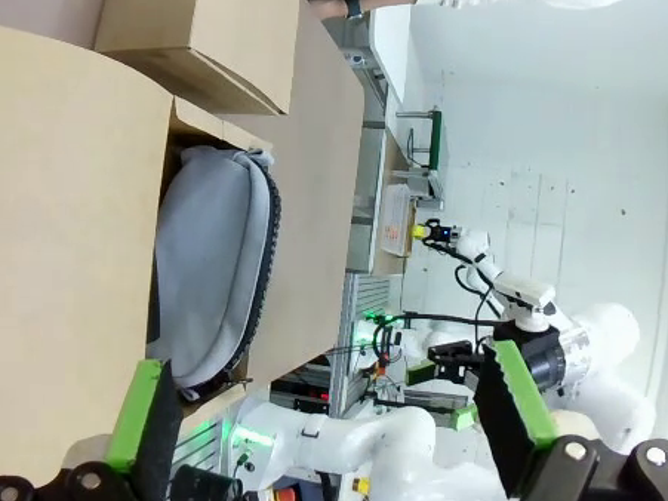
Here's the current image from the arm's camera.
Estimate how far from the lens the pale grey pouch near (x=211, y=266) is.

Around 42.9 cm.

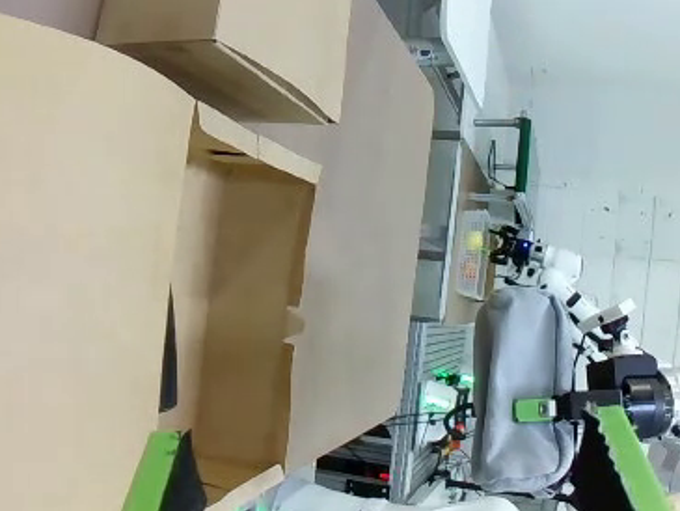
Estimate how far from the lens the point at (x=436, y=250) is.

Around 214.9 cm.

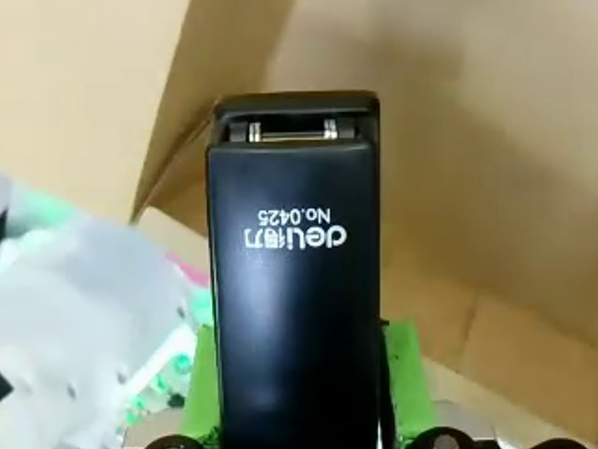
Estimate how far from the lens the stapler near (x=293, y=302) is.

Around 10.6 cm.

